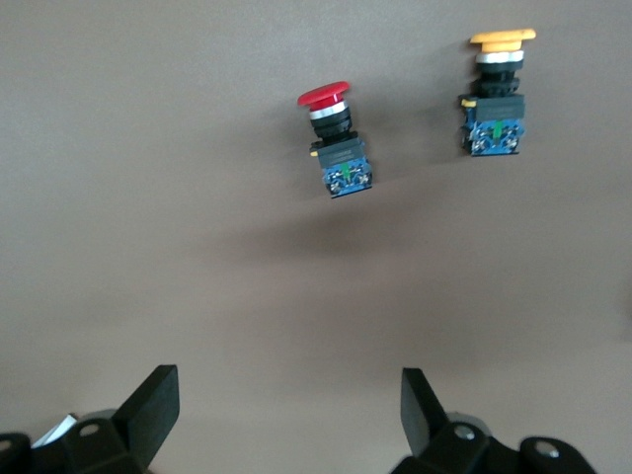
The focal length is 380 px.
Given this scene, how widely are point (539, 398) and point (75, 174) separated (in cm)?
49.1

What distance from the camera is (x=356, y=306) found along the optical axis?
1.178 feet

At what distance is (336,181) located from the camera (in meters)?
0.285

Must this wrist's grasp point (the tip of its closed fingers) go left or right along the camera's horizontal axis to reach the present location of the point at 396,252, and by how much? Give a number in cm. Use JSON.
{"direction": "right", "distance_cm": 7.9}

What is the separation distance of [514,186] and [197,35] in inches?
10.61

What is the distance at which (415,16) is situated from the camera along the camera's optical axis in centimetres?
26.2

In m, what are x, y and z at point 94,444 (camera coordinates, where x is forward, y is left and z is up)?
(0.100, 0.060, -0.055)

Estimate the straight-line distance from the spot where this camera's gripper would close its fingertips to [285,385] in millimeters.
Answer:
260

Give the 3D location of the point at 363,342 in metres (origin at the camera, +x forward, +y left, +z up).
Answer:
(0.375, -0.044, -0.102)

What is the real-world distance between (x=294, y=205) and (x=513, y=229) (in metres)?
0.184

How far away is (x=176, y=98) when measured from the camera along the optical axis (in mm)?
296

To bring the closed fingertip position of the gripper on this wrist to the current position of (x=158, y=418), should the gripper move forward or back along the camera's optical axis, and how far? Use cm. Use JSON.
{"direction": "back", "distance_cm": 3.3}

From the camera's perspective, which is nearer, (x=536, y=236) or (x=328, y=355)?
(x=536, y=236)

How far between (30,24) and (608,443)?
65.6 cm

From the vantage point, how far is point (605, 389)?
14.76 inches

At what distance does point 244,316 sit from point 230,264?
5.8cm

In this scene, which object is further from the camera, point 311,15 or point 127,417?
point 311,15

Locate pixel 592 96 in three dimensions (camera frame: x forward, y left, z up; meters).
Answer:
(0.273, -0.198, 0.103)

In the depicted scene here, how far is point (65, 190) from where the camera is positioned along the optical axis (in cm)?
33.5

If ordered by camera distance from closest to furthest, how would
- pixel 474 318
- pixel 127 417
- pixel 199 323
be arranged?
pixel 127 417, pixel 474 318, pixel 199 323

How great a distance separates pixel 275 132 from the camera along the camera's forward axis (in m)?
0.301

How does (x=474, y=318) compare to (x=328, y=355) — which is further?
(x=328, y=355)

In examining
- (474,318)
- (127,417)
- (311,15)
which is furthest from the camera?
(474,318)

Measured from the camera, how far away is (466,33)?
264 millimetres

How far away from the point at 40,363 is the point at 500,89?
520mm

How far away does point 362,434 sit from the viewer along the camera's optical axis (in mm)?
424

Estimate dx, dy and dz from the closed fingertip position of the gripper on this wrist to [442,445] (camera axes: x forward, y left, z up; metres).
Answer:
(-0.064, -0.043, 0.005)
